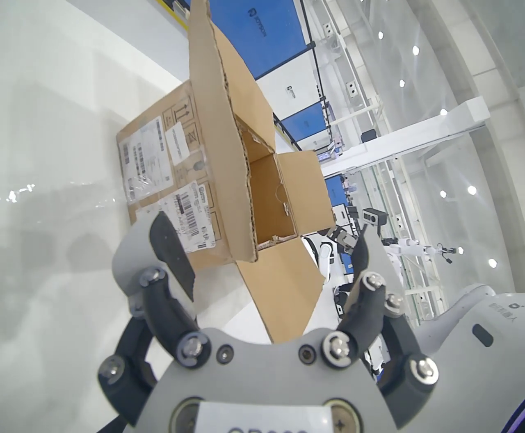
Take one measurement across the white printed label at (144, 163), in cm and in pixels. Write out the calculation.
Real size: about 9.5 cm
Edges: (138, 130), (151, 194)
Apparent size = sqrt((151 - 138)^2 + (194 - 130)^2) = 65 px
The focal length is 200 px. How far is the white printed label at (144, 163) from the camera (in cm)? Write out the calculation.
Distance = focal length * real size / apparent size = 200 * 9.5 / 65 = 29.2 cm
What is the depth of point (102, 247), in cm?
24.1
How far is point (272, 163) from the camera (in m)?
0.527
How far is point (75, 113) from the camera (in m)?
0.249
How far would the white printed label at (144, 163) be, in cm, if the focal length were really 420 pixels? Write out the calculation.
Distance = focal length * real size / apparent size = 420 * 9.5 / 65 = 61.4 cm
